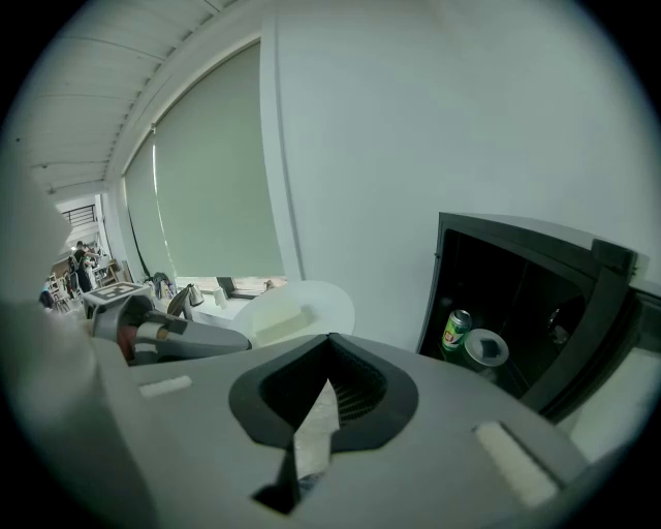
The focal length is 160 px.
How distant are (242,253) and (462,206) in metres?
1.339

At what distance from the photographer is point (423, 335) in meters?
0.433

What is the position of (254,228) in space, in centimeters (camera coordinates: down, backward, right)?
(-21.1, -95.8, -50.4)

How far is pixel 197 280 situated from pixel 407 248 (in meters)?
2.159

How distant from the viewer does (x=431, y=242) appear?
0.615m

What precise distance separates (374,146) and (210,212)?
1.238 m

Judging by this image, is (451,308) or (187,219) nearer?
(451,308)

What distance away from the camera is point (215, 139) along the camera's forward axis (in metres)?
0.818

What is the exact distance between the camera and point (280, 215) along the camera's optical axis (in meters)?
0.743

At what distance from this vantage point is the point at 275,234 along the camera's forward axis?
92.8 centimetres

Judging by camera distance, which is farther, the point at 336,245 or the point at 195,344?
the point at 336,245

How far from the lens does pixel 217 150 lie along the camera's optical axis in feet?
2.761

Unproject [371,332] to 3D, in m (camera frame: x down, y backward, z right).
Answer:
(0.422, -0.858, 0.238)

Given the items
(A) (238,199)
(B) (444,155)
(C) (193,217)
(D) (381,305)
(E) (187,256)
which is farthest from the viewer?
(E) (187,256)

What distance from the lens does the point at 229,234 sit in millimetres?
1035

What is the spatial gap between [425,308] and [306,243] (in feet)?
2.296

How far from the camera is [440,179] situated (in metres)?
0.521
